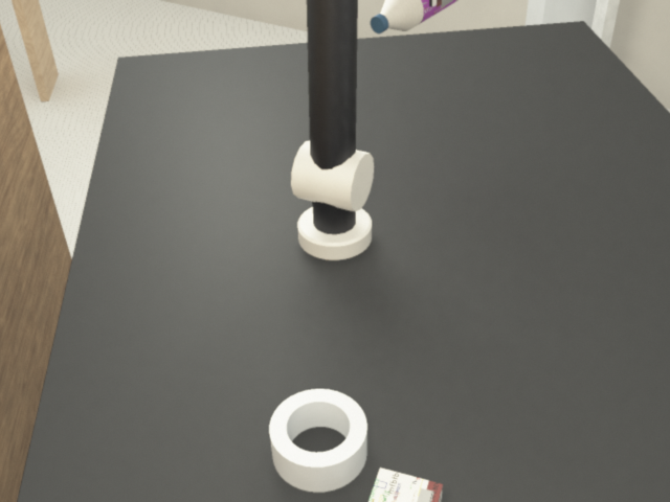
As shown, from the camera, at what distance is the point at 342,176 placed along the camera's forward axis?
1.16 metres

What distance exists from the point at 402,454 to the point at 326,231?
411mm

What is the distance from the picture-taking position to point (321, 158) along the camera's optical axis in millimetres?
1161

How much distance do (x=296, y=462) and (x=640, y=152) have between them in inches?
37.23

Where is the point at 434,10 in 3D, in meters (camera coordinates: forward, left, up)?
(1.368, -0.174, 0.418)

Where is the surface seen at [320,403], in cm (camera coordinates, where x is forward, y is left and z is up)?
(96.2, 1.7, -18.6)

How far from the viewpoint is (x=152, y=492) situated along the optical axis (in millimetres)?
921

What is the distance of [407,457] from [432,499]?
0.422 feet

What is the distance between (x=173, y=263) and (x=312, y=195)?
254 millimetres

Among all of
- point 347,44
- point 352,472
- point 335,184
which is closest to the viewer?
point 352,472

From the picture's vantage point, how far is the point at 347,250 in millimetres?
1234

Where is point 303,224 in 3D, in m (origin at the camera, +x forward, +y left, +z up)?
(1.266, 0.052, 0.043)

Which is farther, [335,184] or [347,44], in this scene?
[335,184]

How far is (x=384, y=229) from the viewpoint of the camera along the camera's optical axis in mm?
1307

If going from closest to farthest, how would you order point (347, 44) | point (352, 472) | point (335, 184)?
point (352, 472) → point (347, 44) → point (335, 184)

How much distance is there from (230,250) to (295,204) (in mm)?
161

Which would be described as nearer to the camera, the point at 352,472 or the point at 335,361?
the point at 352,472

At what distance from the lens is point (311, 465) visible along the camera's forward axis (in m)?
0.89

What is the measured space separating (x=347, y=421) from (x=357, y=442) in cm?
4.5

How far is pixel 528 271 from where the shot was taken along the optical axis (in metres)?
1.21

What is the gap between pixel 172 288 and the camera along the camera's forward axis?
1205 millimetres

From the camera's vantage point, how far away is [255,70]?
1.79 meters

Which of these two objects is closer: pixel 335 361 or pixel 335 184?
pixel 335 361
